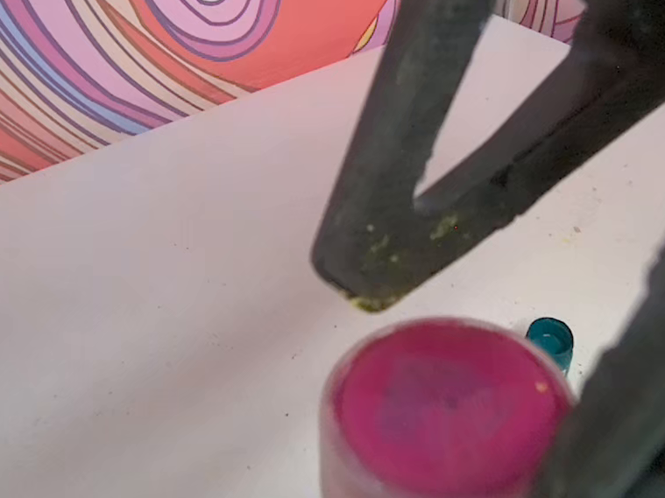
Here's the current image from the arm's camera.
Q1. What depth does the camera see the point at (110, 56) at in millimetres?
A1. 590 mm

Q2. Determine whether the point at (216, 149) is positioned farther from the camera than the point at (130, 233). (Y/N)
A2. Y

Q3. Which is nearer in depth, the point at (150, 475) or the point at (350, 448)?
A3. the point at (350, 448)

